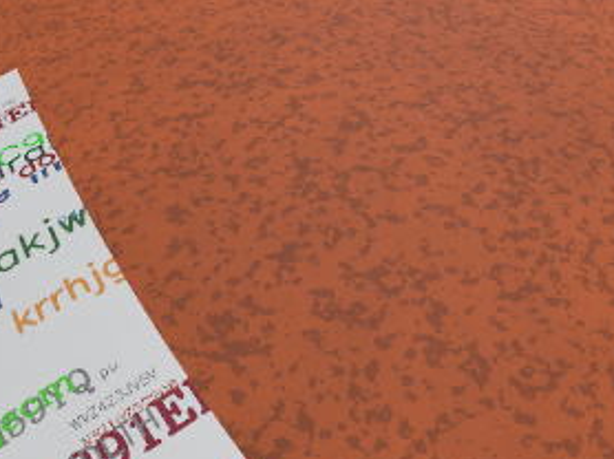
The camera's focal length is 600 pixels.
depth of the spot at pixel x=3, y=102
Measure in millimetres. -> Close to 206 millimetres.
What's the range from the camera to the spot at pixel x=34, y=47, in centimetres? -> 25.6 centimetres or so.
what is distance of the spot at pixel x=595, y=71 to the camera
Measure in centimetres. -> 22.2 centimetres, roughly.
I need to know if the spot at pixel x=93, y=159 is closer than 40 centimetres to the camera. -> yes
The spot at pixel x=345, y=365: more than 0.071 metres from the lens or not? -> yes
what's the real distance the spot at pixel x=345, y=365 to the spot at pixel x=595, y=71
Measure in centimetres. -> Somewhere around 17.1 centimetres.
